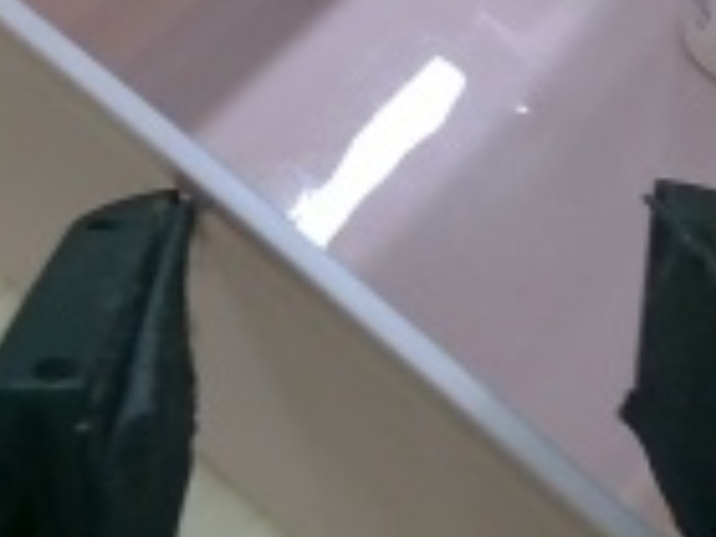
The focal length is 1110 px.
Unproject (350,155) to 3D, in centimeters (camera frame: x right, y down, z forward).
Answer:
(-0.2, -2.5, 24.1)

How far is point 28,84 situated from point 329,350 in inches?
1.65

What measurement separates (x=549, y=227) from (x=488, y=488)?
15.0 cm

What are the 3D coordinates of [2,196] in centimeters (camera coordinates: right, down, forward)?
(-5.6, -1.1, 17.3)

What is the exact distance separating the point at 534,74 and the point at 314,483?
131 millimetres

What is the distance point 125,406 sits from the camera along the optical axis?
0.244 feet

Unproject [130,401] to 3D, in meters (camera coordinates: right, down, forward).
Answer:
(-0.015, 0.009, 0.075)

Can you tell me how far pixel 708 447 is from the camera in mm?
85

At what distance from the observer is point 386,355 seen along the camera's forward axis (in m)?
0.089

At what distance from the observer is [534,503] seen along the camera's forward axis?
0.090 m

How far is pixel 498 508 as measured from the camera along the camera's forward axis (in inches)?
3.81

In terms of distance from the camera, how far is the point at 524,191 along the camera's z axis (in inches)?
9.53

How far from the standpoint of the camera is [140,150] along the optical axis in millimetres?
98

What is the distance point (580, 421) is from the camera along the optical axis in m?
0.223

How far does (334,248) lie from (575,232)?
5.2cm

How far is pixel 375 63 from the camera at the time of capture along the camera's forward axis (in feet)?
0.824
